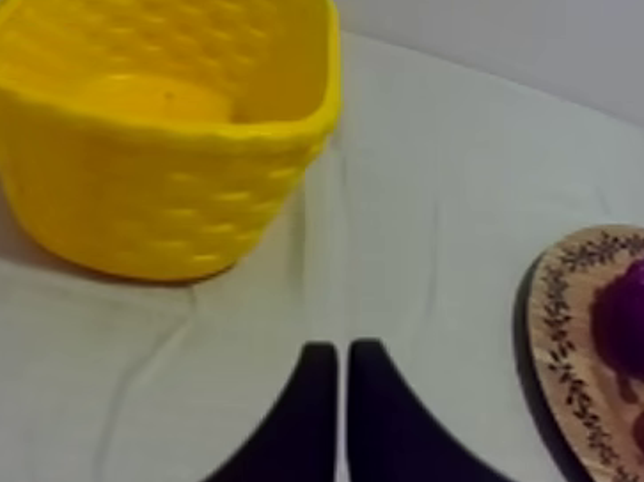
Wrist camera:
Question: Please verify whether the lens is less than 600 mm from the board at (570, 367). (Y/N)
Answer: Y

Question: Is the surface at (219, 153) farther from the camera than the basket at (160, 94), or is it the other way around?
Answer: My answer is the basket at (160, 94).

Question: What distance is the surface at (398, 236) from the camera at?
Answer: 457 mm or so.

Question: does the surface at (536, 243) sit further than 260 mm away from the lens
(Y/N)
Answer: Y

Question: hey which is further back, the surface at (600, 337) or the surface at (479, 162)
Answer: The more distant is the surface at (479, 162).

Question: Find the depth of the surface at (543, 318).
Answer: Looks like 416 mm.

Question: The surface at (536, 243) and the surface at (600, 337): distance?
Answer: Best guess: 99 mm.

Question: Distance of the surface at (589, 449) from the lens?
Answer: Depth: 346 mm.

